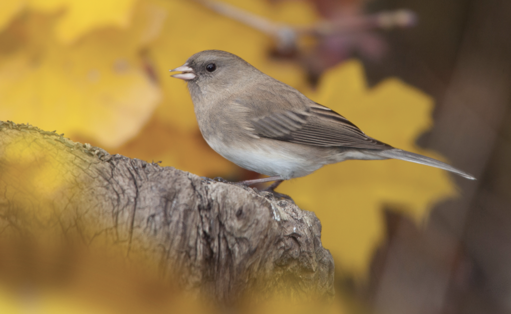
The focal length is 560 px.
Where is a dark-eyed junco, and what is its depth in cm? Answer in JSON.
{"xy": [274, 121], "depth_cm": 27.2}
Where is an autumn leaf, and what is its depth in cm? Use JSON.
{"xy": [371, 180], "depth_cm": 28.9}
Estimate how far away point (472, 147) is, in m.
0.30
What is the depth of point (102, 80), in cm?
24.7
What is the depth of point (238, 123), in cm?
26.4
